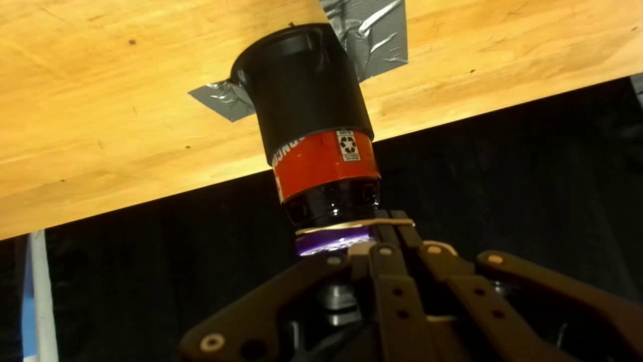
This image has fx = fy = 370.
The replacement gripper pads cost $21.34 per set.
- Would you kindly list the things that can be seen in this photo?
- There is a dark bottle-like object with a red label, a black cylindrical holder, silver tape, a wooden board and a dark robotic gripper.
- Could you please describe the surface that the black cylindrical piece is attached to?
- It is attached to a light, yellowish wooden board with a visible grain.
- What's the depth of the black holder @ 309,91 in this frame? Reply in plain English.
- The depth is 240 millimetres.
- What's the distance to the spot at pixel 247,183 from the camera position? Reply in plain English.
- Looks like 877 millimetres.
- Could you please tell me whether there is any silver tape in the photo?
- Yes, there is.
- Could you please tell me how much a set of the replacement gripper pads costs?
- $21.34 per set.
- Which is farther from the spot the photo was taken from, the spot at pixel 411,108 or the spot at pixel 132,282? Reply in plain English.
- The spot at pixel 132,282 is more distant.
- i need the depth for the spot at pixel 323,128
Reply in plain English.
- Depth: 236 millimetres.
